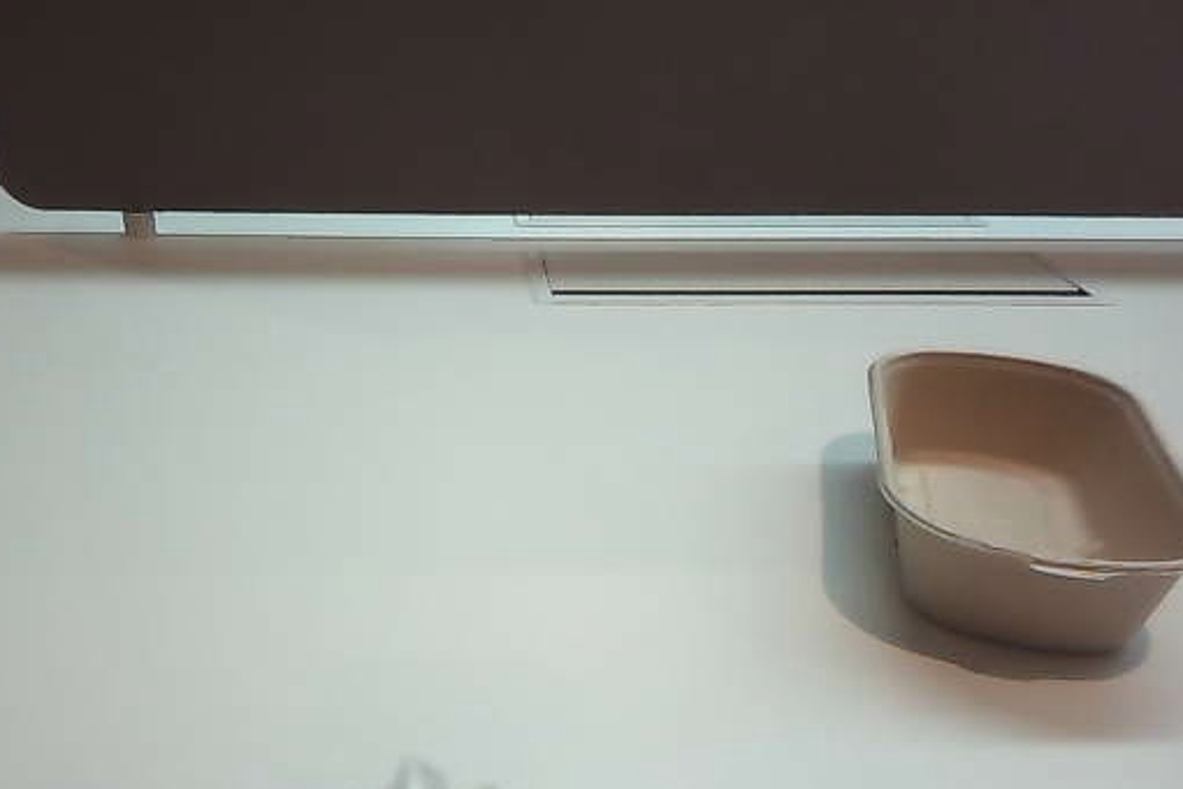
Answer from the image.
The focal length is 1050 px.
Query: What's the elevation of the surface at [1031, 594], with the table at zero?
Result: 3.3 cm
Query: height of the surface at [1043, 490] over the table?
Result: 0.0 cm
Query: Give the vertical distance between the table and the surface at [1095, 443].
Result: 2.6 cm
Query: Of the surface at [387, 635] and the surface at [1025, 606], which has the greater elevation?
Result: the surface at [1025, 606]
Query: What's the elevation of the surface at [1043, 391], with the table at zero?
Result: 3.8 cm
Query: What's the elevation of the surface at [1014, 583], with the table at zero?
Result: 3.7 cm
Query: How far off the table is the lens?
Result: 23.9 cm
